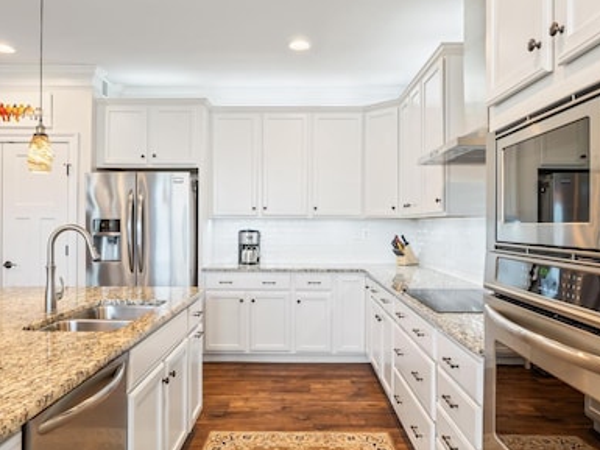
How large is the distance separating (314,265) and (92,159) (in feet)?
7.56

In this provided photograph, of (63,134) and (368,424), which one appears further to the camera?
(63,134)

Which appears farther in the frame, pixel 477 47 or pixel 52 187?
pixel 52 187

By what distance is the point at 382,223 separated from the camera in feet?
16.0

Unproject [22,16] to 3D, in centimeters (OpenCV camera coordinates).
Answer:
(-185, -140, 310)

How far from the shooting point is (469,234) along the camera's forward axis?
11.2 ft

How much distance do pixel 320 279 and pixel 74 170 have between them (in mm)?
2426

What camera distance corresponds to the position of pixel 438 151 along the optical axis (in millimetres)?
2610

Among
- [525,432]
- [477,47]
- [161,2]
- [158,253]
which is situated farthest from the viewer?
[158,253]

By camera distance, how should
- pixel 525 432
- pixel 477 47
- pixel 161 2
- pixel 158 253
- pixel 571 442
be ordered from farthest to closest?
pixel 158 253, pixel 161 2, pixel 477 47, pixel 525 432, pixel 571 442

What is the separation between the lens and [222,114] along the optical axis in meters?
4.55

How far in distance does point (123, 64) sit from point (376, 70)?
7.37 feet

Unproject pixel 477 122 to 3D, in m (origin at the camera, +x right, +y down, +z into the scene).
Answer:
(0.89, -0.51, 2.35)

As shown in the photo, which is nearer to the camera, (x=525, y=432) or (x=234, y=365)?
(x=525, y=432)

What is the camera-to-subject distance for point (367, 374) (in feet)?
13.3

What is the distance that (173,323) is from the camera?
2296 millimetres

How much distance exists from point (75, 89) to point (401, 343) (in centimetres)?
351

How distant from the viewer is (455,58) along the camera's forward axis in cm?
281

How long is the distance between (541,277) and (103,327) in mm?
1891

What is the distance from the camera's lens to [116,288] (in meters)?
2.94

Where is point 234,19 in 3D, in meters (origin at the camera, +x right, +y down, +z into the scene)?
(-0.45, -1.41, 3.18)

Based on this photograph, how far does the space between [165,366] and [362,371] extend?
7.80 ft

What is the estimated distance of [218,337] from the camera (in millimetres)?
4285
